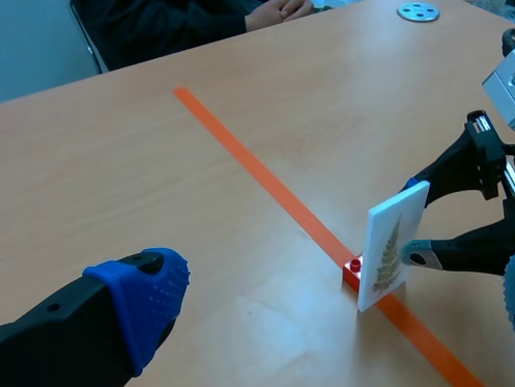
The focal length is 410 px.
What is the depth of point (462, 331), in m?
0.338
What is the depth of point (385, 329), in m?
0.336
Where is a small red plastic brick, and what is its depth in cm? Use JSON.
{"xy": [348, 281], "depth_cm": 36.0}
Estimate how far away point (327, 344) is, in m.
0.327
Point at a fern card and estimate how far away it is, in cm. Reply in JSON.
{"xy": [395, 219], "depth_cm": 27.8}
